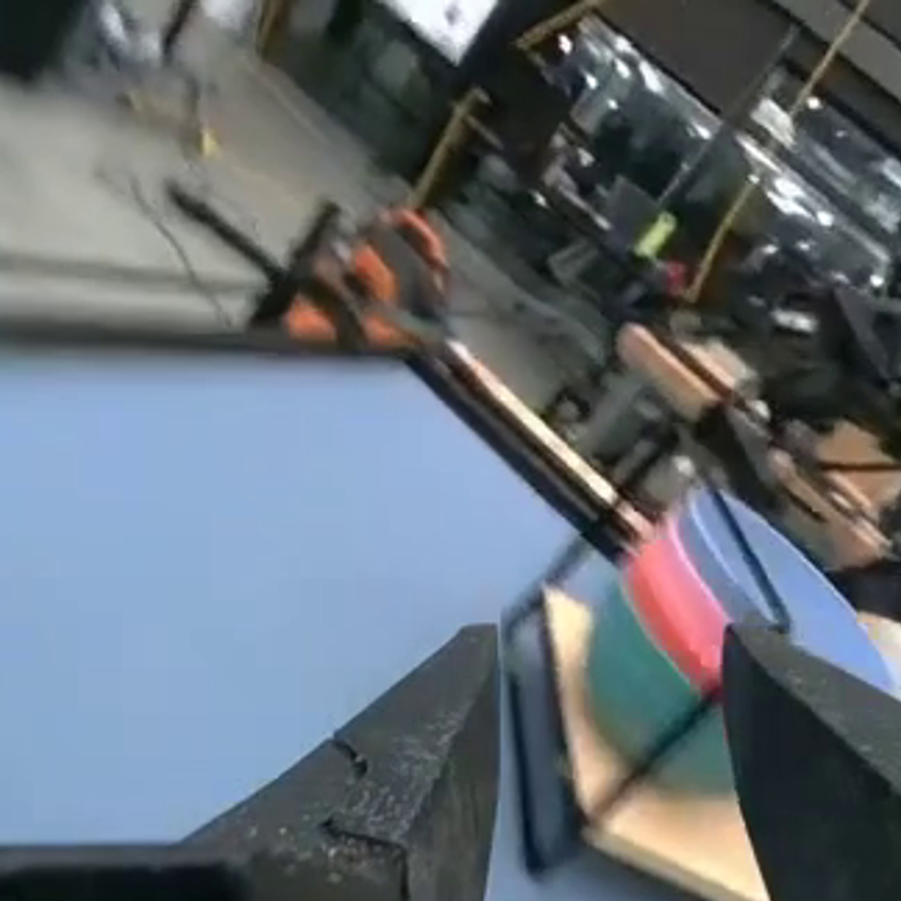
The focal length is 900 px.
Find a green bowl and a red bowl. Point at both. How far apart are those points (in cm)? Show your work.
Green bowl: at (643, 693), depth: about 44.5 cm
Red bowl: at (668, 593), depth: about 44.2 cm
Difference across the image: about 5.1 cm
Depth difference = 44.5 - 44.2 = 0.3 cm
Distance = sqrt(difference across the image^2 + depth difference^2) = sqrt(5.1^2 + 0.3^2) = 5.1 cm
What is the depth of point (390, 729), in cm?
7.6
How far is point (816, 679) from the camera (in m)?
0.088
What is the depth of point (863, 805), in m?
0.071
